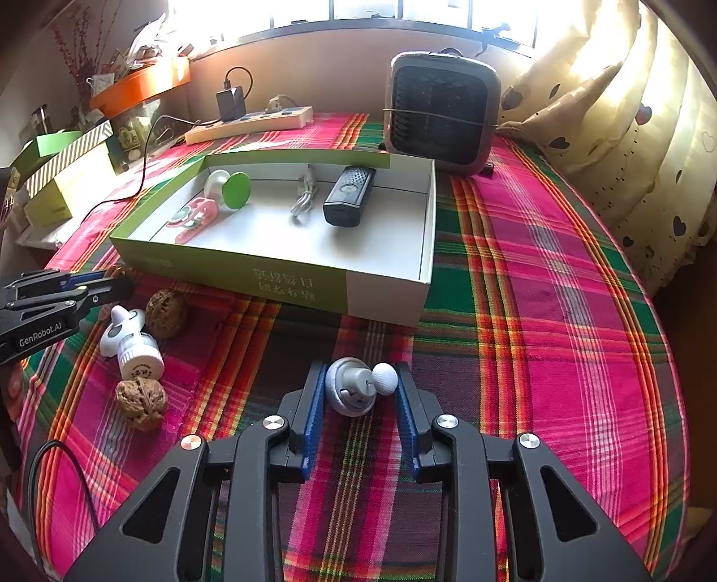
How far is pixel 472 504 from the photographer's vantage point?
0.152 feet

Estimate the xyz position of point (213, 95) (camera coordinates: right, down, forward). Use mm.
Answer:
(-356, -510, 472)

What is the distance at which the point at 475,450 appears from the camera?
0.210 feet

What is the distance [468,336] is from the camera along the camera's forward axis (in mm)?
141

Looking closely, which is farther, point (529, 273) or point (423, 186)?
point (423, 186)

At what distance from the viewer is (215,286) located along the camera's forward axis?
0.16m

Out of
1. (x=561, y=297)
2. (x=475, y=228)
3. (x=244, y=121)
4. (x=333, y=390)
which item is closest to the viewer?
(x=333, y=390)

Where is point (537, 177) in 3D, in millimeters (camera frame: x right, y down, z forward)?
(250, -171, 295)

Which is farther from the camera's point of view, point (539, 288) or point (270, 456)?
point (539, 288)

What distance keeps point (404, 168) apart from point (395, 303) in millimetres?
143

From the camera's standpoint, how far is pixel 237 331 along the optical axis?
5.68 inches

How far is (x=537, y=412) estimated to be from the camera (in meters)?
0.11

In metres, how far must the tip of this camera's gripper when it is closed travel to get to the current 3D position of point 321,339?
0.03

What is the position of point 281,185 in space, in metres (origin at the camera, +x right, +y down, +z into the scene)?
(-0.072, -0.111, 0.242)

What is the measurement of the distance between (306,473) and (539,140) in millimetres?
587

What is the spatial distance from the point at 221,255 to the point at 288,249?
0.06 m

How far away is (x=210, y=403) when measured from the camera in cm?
11.8

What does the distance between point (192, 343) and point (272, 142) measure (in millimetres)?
326

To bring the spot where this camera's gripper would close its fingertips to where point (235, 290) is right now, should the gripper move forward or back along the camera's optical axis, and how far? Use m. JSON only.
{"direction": "forward", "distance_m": 0.028}

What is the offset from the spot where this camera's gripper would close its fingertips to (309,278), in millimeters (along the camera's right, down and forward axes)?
(-24, -47, 2)

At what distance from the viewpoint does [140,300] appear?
0.521ft

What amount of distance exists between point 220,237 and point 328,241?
0.291ft

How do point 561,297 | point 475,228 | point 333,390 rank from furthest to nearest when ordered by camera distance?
point 475,228 → point 561,297 → point 333,390

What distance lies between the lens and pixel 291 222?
20.3cm

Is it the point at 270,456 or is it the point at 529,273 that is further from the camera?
the point at 529,273

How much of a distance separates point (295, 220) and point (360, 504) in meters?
0.19

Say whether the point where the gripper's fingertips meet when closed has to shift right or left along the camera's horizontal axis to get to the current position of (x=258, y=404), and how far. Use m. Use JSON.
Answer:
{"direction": "left", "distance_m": 0.048}
